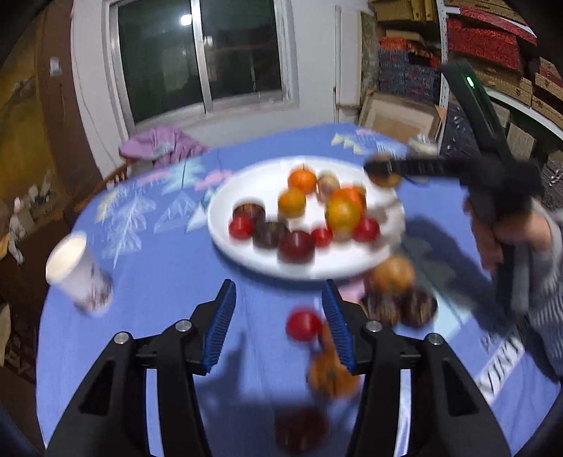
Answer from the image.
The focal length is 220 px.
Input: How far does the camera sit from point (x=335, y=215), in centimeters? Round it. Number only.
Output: 22
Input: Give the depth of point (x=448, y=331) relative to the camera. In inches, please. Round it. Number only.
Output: 6
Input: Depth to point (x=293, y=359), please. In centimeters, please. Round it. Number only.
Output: 16
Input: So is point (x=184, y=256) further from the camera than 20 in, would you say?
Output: No.
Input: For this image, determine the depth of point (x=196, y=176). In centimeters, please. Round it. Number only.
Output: 42
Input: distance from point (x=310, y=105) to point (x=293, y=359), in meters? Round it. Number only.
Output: 1.52
